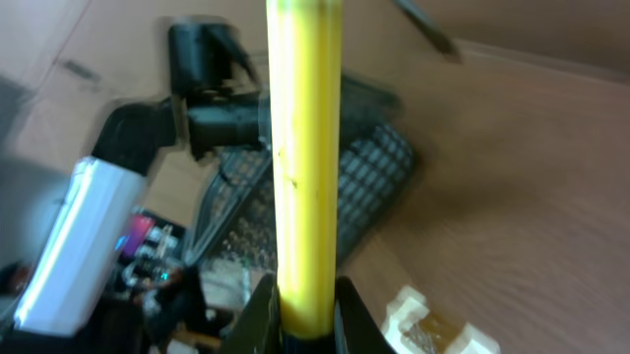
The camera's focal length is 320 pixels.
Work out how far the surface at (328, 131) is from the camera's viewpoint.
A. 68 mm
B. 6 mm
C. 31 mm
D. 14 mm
A. 68 mm
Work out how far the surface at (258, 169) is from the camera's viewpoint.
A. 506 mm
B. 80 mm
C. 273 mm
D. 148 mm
A. 506 mm
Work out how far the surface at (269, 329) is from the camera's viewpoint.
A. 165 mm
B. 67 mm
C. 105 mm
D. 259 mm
B. 67 mm
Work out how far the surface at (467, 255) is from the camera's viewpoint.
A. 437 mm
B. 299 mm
A. 437 mm
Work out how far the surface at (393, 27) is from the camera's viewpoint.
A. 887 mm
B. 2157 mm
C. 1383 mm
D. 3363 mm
A. 887 mm
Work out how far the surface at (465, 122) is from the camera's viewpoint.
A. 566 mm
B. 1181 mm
A. 566 mm
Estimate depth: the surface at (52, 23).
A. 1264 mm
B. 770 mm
B. 770 mm
